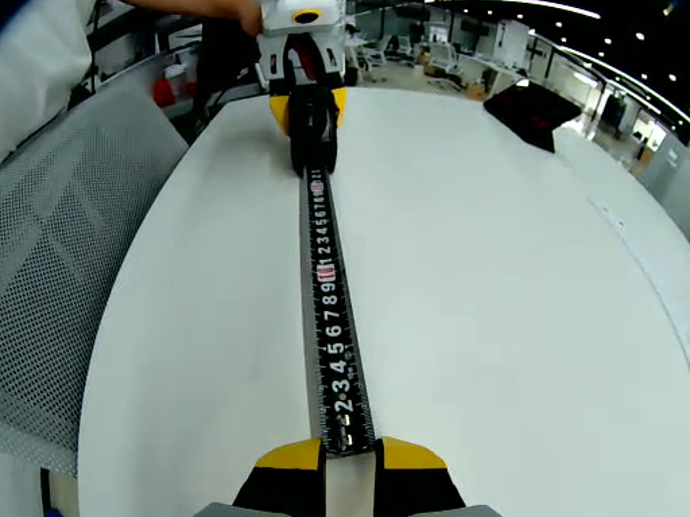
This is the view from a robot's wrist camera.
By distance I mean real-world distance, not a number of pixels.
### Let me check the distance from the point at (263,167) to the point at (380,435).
Roughly 279 mm.

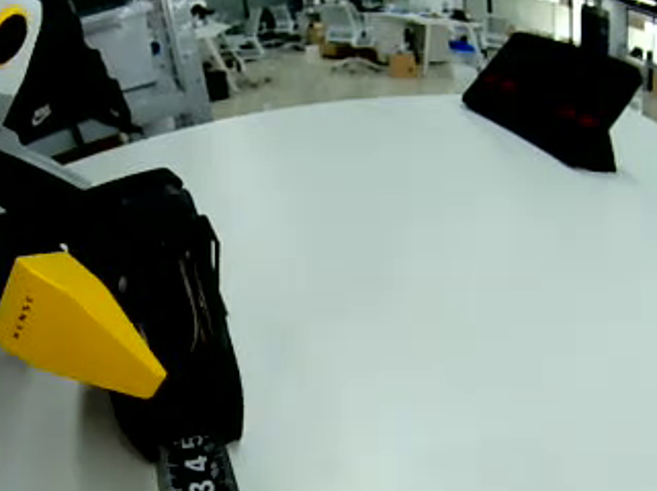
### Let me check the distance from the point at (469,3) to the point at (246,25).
Roughly 2844 mm.

